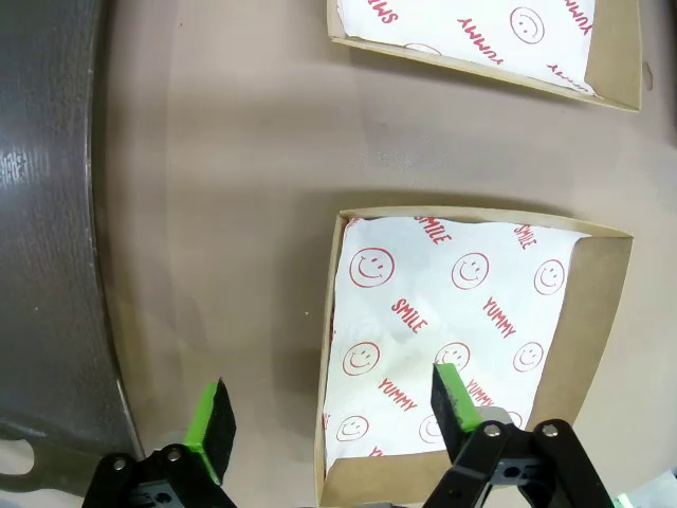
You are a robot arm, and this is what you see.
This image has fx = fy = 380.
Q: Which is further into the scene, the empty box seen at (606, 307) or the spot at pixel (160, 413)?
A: The spot at pixel (160, 413).
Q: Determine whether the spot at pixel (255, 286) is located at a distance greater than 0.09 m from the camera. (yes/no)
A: Yes.
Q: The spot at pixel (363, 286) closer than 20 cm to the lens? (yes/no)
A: Yes.
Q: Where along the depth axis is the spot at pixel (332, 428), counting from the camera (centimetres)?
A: Around 18.1 cm.
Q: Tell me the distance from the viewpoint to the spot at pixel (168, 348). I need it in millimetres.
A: Around 162 mm.
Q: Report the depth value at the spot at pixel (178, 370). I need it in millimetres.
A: Around 166 mm.
